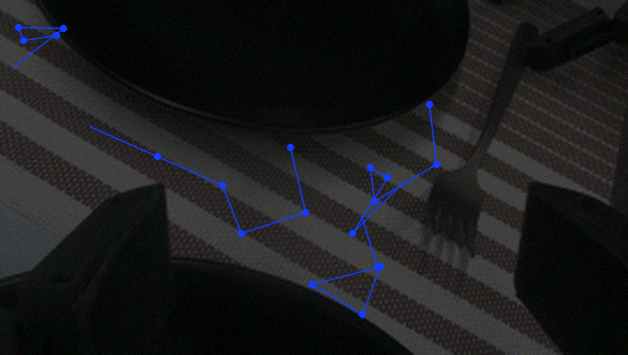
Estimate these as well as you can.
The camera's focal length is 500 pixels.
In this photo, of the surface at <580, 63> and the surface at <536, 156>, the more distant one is the surface at <580, 63>.
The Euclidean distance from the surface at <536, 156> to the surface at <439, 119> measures 2 in.
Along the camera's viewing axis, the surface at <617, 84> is 12 in out.
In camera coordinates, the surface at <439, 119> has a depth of 10 in.
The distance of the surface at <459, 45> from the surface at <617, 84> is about 5 in.
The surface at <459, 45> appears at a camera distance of 10 in.
